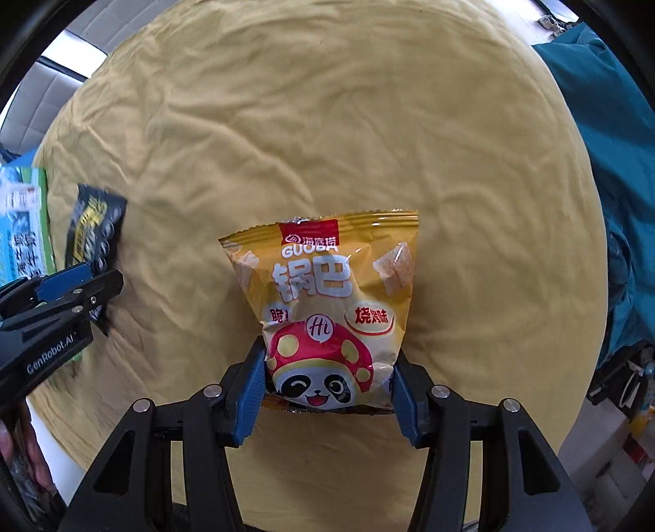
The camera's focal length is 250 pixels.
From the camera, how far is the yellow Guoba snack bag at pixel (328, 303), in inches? ~3.7 inches
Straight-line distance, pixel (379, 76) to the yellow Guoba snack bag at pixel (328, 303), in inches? ~4.7 inches
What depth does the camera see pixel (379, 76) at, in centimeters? ~10.0 centimeters
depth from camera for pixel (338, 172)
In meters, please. ~0.114 meters
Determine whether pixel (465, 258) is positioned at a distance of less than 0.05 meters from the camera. No
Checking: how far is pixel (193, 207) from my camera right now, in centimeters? ~12.4 centimeters
